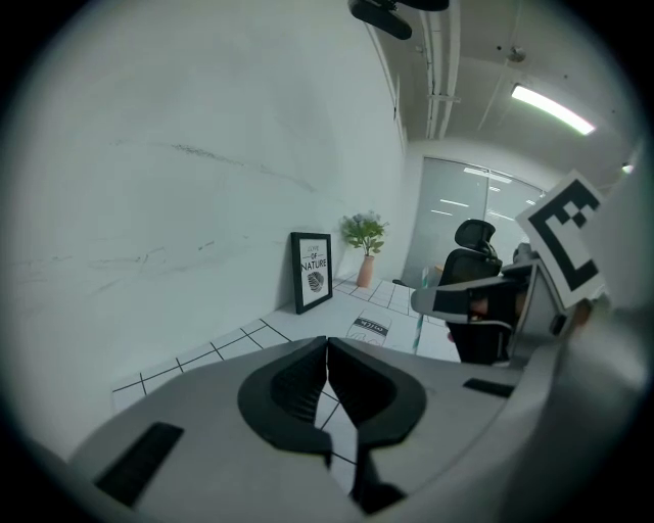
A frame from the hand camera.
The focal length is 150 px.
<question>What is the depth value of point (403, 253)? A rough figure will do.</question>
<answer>2437 mm.</answer>
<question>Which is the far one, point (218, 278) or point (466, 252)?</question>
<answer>Point (466, 252).</answer>
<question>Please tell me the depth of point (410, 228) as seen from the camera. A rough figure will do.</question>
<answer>2323 mm.</answer>
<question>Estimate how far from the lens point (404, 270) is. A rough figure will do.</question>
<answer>2512 mm.</answer>
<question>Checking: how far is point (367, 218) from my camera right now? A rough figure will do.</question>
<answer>606 mm.</answer>
